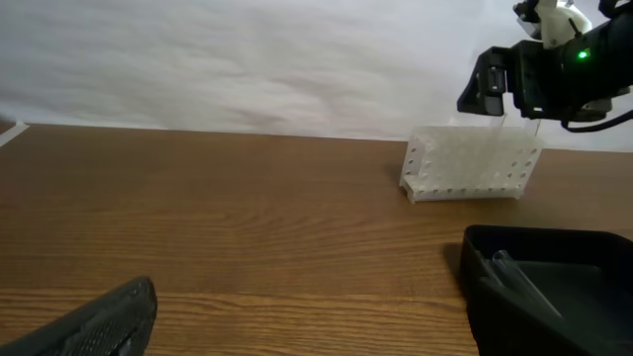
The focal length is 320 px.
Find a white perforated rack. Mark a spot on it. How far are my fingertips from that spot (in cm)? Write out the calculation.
Where the fingertips would meet: pixel (310, 297), depth ≈ 9.7 cm
White perforated rack: pixel (467, 162), depth ≈ 44.0 cm
Forward = object depth - fingertip depth = 44.0 - 9.7 = 34.3 cm
Right of the fingertips ≈ 21.6 cm
Down from the fingertips ≈ -5.9 cm
Distance = √(forward² + right² + down²) = √(34.3² + 21.6² + (-5.9)²) = 41.0 cm
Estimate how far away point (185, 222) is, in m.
0.396
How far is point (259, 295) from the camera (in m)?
0.309
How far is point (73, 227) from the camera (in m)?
0.376
